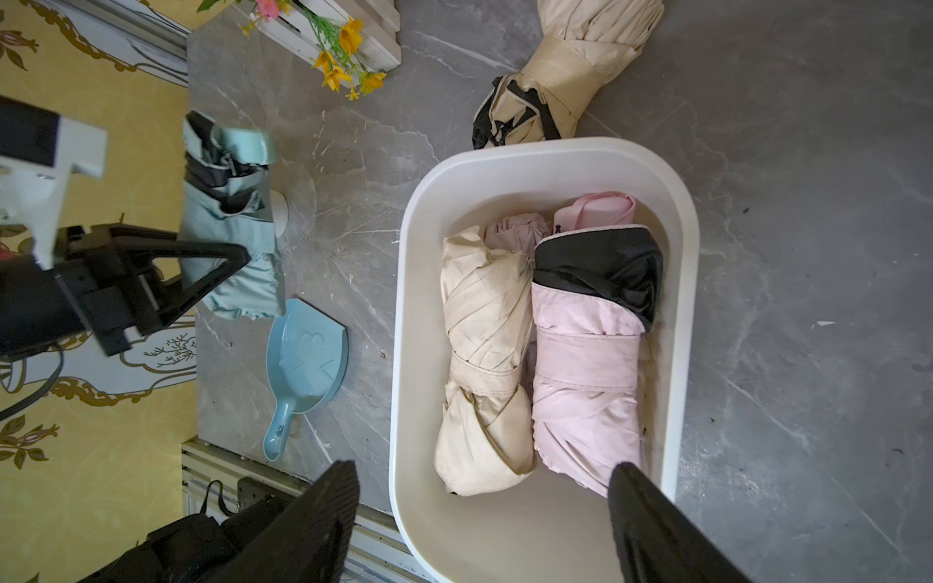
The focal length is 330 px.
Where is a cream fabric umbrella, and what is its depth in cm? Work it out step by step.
Pixel: (484, 454)
Opposite edges: (485, 244), (485, 491)
Apparent size = 491 - 244 = 247 px
Actual size ≈ 16.1 cm
Distance = focal length · actual size / apparent size = 330 · 16.1 / 247 = 21.5 cm
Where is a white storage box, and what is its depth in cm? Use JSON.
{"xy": [532, 531], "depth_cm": 23.3}
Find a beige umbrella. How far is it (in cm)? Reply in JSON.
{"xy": [597, 33], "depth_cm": 23.3}
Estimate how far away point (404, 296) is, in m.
0.215
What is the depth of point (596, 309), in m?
0.181
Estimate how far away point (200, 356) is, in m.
0.613
